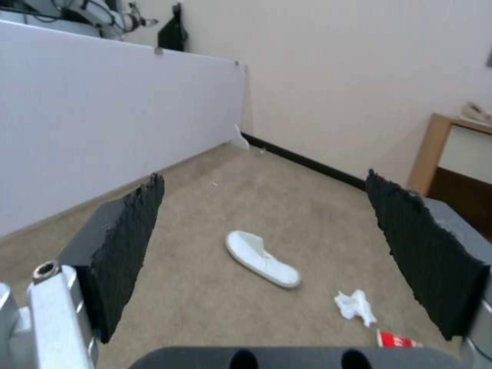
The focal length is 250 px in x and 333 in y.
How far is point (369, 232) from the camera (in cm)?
114.6
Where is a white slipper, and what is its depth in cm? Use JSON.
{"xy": [245, 246], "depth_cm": 81.9}
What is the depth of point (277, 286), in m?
0.750
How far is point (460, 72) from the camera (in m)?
1.282
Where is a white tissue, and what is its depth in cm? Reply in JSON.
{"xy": [354, 305], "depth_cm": 72.9}
